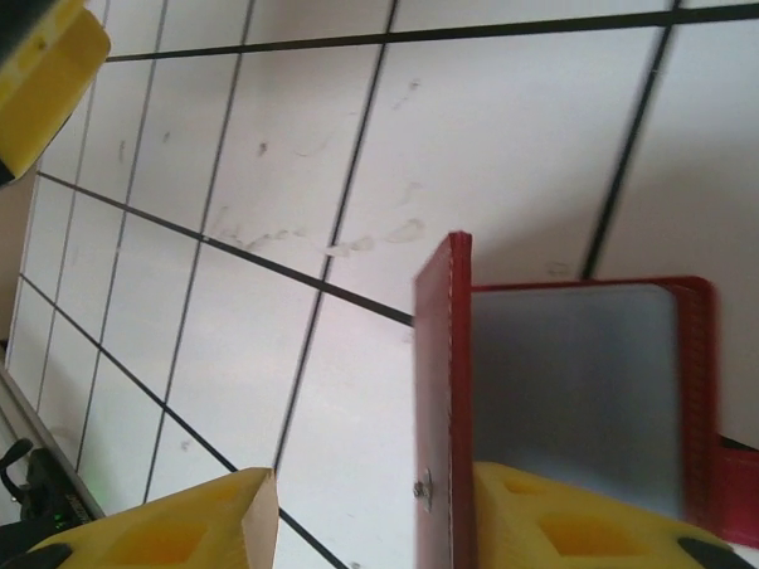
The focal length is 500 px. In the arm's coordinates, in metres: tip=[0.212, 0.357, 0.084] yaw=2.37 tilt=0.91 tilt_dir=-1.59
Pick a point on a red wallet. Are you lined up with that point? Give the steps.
Red wallet: pixel (572, 378)
Going straight down, the gripper lands at: (528, 448)
Error right in the picture ≈ 0.014 m
Error up in the picture ≈ 0.021 m
Picture right, in the arm's axes = (cos(yaw), sin(yaw)) = (cos(2.37), sin(2.37)) = (-0.717, 0.697)
Picture up, in the arm's axes = (-sin(yaw), cos(yaw)) = (-0.697, -0.717)
Move = error right × picture right + error up × picture up = 0.014 × (-0.717, 0.697) + 0.021 × (-0.697, -0.717) = (-0.025, -0.005) m
Target = tip + move = (0.212, 0.357) + (-0.025, -0.005) = (0.187, 0.352) m
Length of the move = √((-0.025)² + (-0.005)²) = 0.025 m
Lined up (within 0.02 m)? 0.025 ≥ 0.02, so no
